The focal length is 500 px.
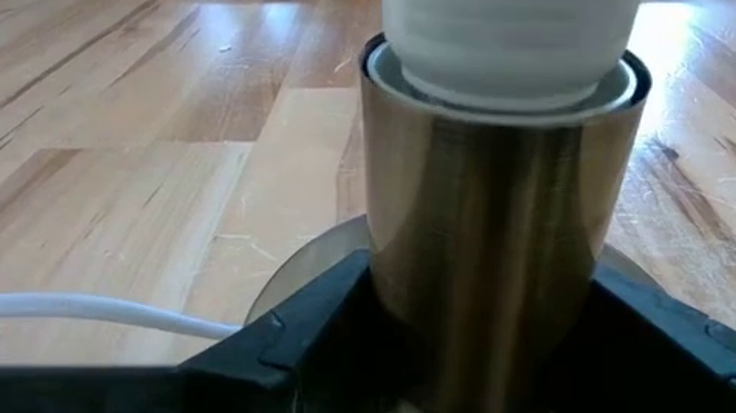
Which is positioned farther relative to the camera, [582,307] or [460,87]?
[582,307]

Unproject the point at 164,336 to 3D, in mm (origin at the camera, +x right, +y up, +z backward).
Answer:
(-54, -35, -141)

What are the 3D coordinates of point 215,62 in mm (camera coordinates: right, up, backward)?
(-93, 89, -311)

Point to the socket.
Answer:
(499, 238)

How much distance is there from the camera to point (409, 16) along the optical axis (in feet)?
0.189

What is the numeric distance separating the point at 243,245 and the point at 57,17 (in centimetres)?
33.3

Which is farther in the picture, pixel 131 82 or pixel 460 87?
pixel 131 82

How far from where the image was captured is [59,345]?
141 millimetres

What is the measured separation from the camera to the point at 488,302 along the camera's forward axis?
7.6cm

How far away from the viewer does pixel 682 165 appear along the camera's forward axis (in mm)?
193

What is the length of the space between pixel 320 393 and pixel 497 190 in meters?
0.036

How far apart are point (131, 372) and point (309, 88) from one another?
0.246 m

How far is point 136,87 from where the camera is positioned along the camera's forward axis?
0.930ft

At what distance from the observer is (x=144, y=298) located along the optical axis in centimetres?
15.6

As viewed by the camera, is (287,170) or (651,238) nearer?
(651,238)

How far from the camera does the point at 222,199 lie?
0.196m

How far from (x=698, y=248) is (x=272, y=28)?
30.1 cm

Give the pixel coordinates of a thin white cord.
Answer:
[51,312]

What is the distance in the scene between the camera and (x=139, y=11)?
40.5cm
